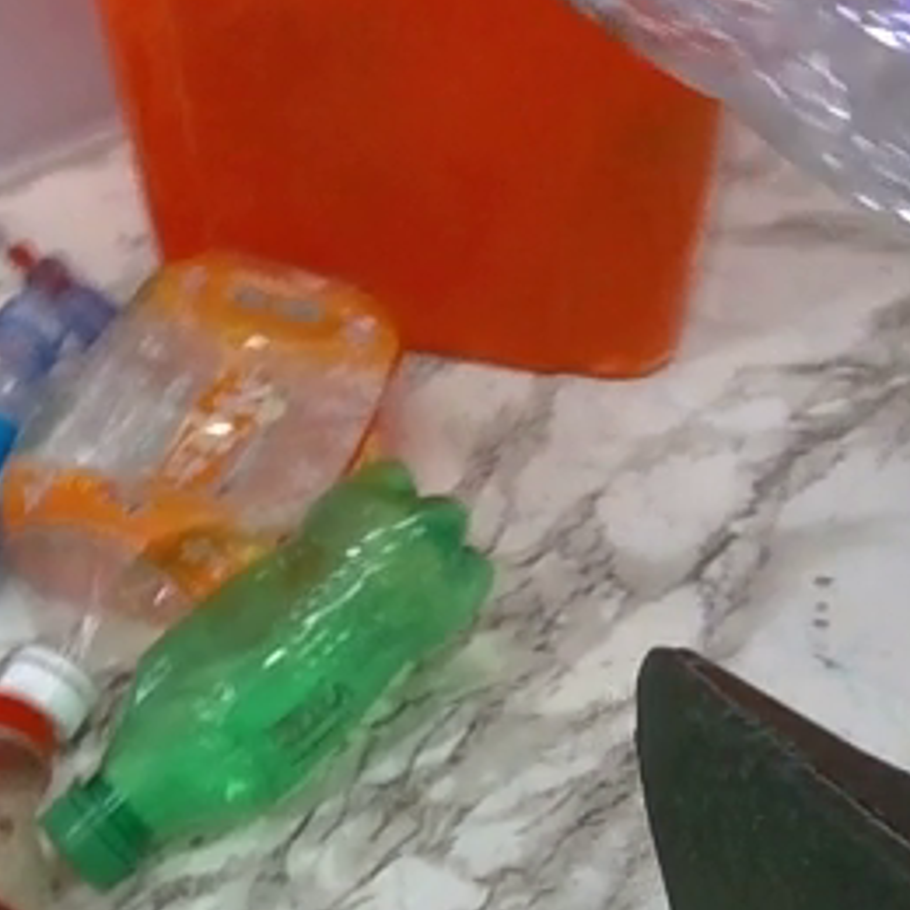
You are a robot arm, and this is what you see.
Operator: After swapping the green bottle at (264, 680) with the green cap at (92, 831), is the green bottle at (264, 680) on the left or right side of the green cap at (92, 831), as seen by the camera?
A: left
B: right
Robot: A
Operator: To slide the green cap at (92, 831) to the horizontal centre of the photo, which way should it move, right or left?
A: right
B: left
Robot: A
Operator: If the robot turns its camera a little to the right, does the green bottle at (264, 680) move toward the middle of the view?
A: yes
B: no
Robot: B
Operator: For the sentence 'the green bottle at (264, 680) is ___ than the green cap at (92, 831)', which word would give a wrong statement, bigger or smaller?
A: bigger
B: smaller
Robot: B
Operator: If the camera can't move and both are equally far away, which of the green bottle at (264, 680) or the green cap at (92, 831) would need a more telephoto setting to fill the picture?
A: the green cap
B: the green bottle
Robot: A
